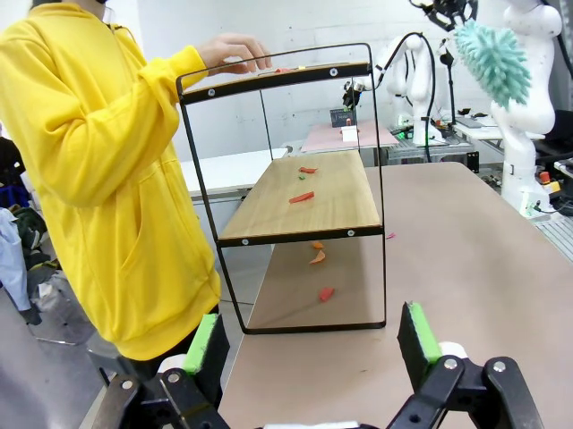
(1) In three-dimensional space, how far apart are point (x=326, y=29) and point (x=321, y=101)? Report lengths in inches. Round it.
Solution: ~32 inches
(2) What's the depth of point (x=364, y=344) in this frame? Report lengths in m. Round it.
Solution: About 0.40 meters.
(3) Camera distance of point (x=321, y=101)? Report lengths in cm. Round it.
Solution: About 328 centimeters from the camera.
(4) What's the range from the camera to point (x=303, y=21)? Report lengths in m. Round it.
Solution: Depth: 2.90 meters.
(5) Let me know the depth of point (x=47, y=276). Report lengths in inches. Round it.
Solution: I'd say 60 inches.
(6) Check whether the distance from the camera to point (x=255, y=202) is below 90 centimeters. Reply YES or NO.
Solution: YES
